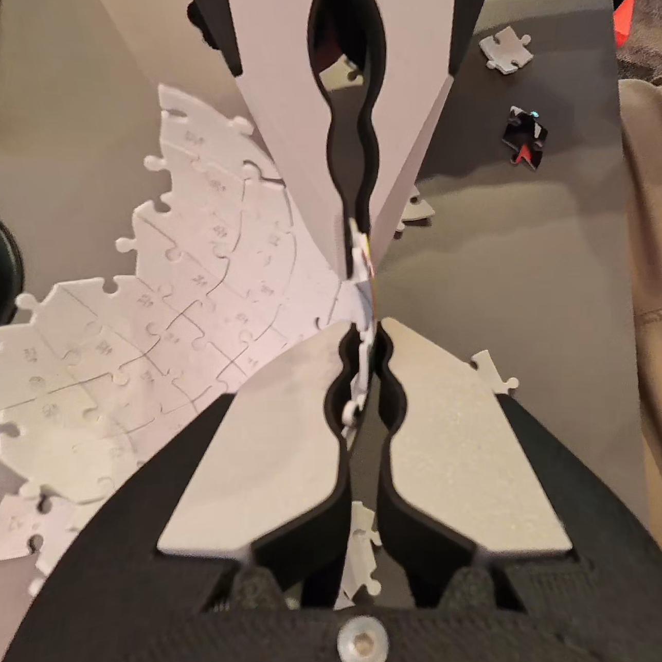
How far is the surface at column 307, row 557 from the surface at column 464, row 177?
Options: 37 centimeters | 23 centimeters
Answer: 23 centimeters
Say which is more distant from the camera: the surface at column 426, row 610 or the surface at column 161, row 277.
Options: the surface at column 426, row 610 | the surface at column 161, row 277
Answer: the surface at column 161, row 277
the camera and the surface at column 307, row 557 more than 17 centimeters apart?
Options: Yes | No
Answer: No
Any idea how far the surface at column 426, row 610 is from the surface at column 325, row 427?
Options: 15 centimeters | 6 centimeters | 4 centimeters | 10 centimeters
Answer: 4 centimeters
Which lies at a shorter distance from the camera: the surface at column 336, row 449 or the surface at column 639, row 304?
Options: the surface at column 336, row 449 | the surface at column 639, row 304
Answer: the surface at column 336, row 449
